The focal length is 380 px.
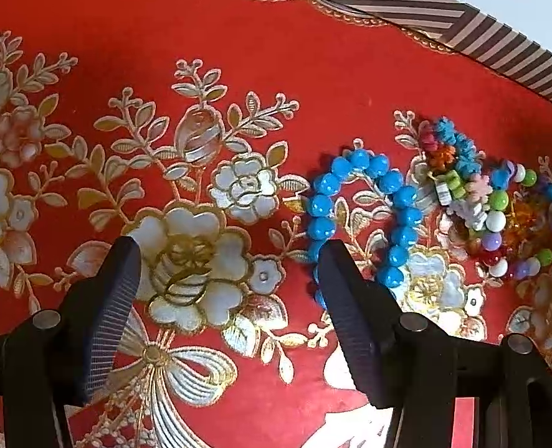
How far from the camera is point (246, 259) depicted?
0.149m

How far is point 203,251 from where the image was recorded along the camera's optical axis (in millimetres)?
146

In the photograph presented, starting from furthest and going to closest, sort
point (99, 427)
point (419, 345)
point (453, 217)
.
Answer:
1. point (453, 217)
2. point (99, 427)
3. point (419, 345)

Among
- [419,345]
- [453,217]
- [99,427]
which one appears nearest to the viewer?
[419,345]

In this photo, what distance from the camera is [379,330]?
8.4 centimetres

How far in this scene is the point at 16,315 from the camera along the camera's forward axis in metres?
0.128

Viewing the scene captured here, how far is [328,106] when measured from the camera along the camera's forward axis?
6.43 inches

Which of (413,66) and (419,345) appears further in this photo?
(413,66)

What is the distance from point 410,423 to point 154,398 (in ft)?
0.357

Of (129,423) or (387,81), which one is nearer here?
(129,423)

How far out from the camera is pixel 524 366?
0.069m

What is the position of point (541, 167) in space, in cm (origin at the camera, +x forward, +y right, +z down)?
(18.5, 15.7, -2.4)

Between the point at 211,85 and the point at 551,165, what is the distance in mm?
201

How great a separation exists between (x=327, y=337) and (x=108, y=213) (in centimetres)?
10.0

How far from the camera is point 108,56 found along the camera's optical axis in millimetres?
148

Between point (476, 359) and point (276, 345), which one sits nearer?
point (476, 359)

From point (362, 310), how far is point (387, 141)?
10.0 centimetres

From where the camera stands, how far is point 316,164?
0.159 metres

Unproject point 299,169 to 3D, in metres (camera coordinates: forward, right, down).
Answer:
(0.157, 0.010, -0.022)

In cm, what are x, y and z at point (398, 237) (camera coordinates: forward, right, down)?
(15.6, 5.1, 0.7)

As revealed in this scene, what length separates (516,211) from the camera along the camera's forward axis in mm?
157

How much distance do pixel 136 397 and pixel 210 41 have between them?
6.15 inches

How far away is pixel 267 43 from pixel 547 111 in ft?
0.601
